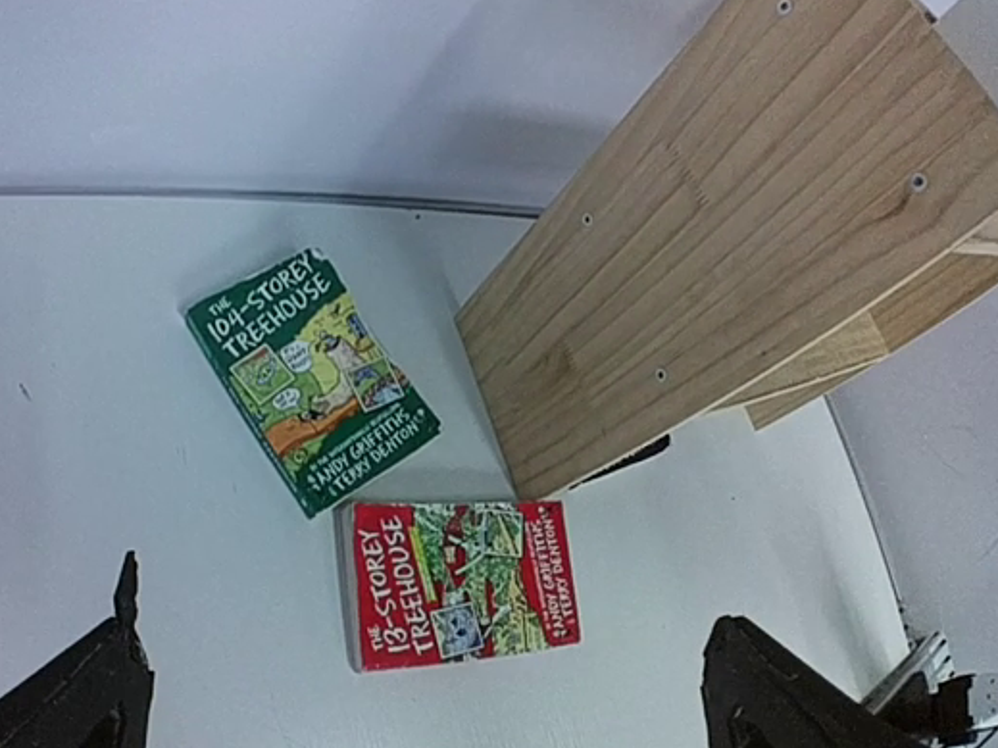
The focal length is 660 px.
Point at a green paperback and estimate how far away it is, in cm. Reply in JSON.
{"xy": [312, 381], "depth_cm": 52.2}
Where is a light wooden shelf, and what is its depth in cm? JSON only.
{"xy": [739, 245], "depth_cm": 36.1}
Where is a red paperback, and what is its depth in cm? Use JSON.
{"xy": [460, 583], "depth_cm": 49.5}
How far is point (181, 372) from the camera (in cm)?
50.5
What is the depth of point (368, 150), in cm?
64.3
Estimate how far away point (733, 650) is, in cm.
8.5
